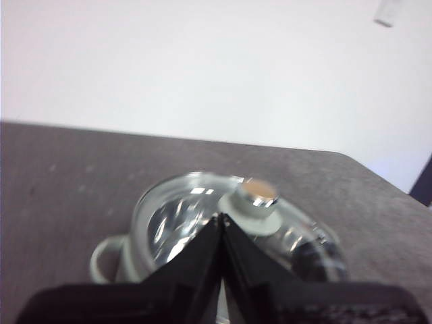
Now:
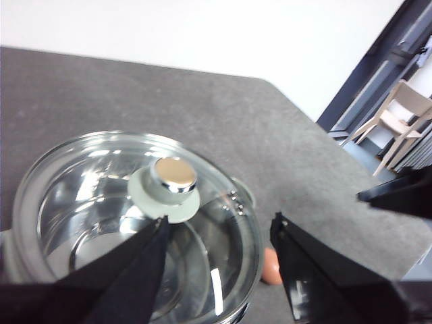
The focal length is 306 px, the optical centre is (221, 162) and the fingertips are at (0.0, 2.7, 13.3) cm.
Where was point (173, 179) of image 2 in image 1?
[257, 193]
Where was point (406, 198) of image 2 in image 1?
out of view
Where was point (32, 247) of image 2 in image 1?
[144, 248]
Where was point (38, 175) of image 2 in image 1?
[147, 202]
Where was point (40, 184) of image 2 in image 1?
[149, 208]
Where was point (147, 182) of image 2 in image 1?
[235, 201]
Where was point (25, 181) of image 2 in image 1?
[138, 206]
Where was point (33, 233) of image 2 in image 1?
[145, 239]
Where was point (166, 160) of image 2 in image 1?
[250, 183]
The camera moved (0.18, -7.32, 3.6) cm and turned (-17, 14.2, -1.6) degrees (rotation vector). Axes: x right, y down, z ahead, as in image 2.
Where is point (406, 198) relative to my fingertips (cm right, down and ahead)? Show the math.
Match in image 1: out of view, so can't triangulate
Depth by eye ~ 31.3 cm
Right of the camera = (x - centre x) * depth / focal length = (406 - 221) * 31.3 / 306 = 18.9 cm
Down from the camera = (y - centre y) * depth / focal length = (198 - 162) * 31.3 / 306 = 3.7 cm
Offset = (right, down, depth) - fingertips = (18.9, 3.7, 31.3) - (0.0, 2.7, 13.3) = (18.9, 1.0, 18.0) cm
Between the fingers? no
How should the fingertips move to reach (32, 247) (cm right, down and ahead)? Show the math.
Match in image 1: (144, 248)
Lens distortion: small
Without the rotation = (144, 248) rotated by (17, -14.2, 1.6) degrees = (59, 155)
Shift in y = 155 - 247 = -92 px
Pixels from centre = 155 - 162 = -7 px
Depth = (focal length * move down - pixels from centre * move ahead) / shift = (306 * (-7.32) - (-7) * 3.6) / (-92) = (-2239.92 - (-25.2)) / (-92) = -2214.72 / (-92) = 24.1 cm
Right of the camera = (x - centre x) * depth / focal length = (32 - 221) * 24.1 / 306 = -14.9 cm
Down from the camera = (y - centre y) * depth / focal length = (247 - 162) * 24.1 / 306 = 6.7 cm
Offset = (right, down, depth) - fingertips = (-14.9, 6.7, 24.1) - (0.0, 2.7, 13.3) = (-14.9, 4.0, 10.8) cm
Between the fingers? no
